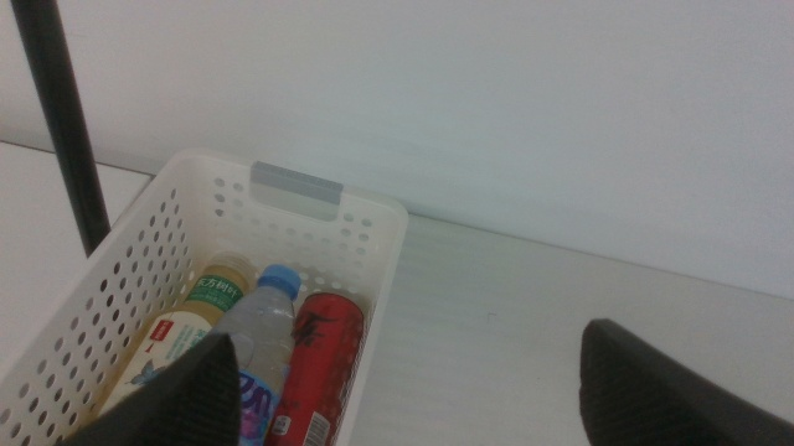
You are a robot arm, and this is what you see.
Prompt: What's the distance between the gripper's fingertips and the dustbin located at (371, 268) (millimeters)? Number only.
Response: 358

